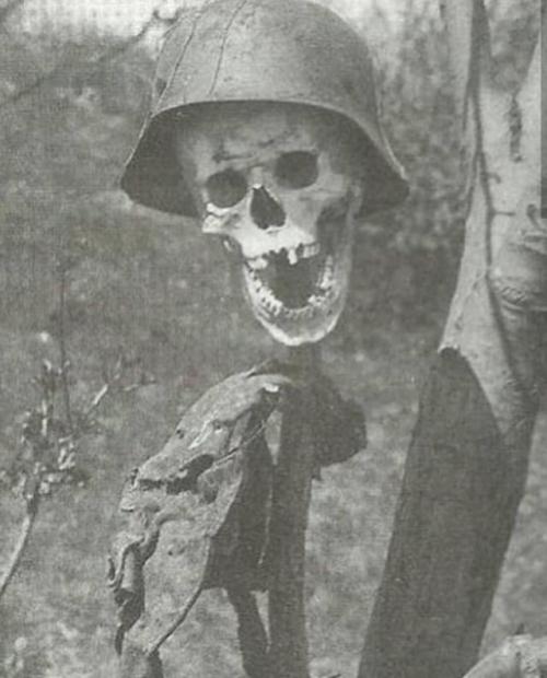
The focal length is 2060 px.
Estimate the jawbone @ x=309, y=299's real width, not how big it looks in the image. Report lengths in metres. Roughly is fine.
0.1 m
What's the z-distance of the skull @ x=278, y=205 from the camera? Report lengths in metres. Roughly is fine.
1.7 m
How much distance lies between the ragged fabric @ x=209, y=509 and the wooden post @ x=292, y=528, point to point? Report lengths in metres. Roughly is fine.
0.1 m
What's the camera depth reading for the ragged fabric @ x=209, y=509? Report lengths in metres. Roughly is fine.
1.7 m
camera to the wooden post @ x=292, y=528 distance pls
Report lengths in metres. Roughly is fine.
1.7 m
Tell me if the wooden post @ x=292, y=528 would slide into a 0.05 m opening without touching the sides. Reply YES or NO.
YES
